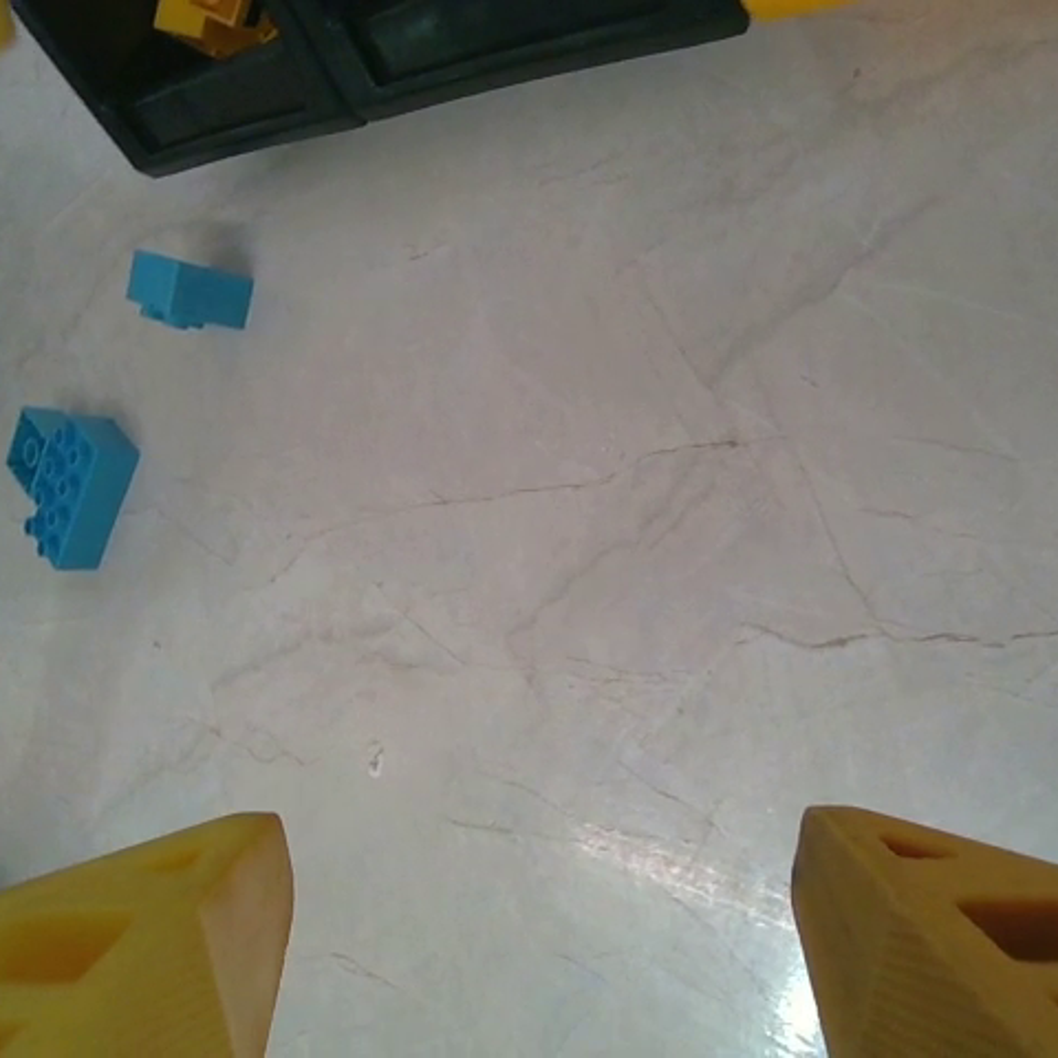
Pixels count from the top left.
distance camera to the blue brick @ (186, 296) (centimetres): 31.2
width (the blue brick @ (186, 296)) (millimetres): 23
